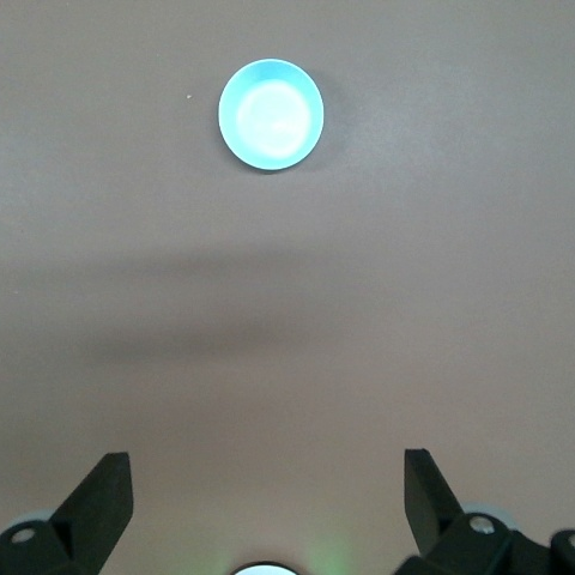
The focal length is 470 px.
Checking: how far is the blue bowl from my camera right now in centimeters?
55.9
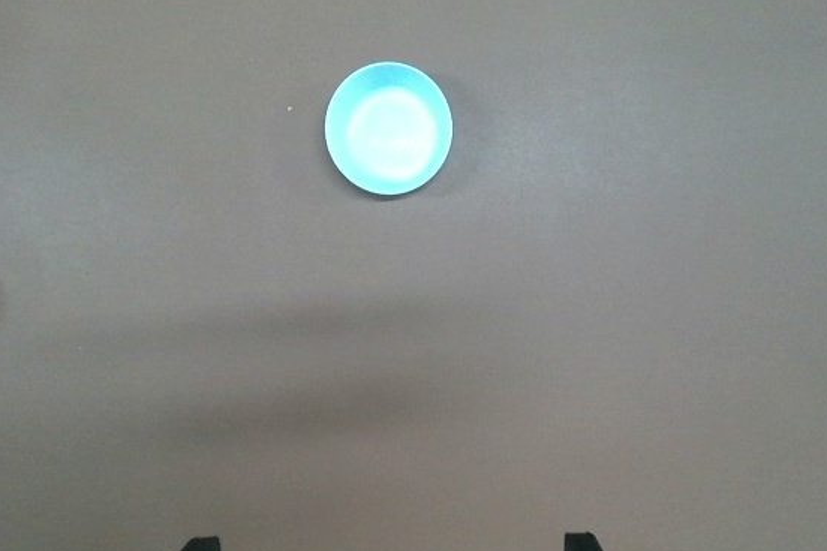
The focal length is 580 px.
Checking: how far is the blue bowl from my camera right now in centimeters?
57.8
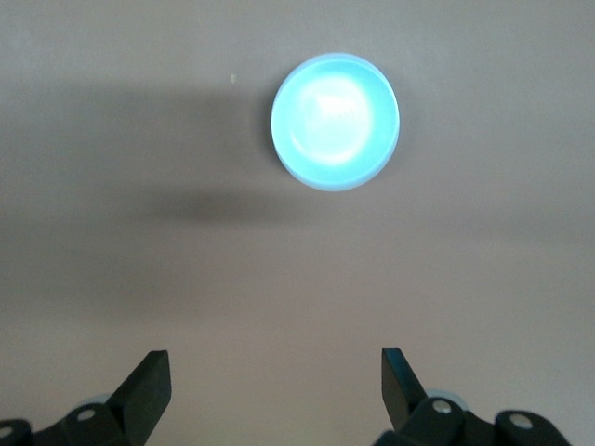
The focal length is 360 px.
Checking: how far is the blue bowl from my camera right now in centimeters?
37.0
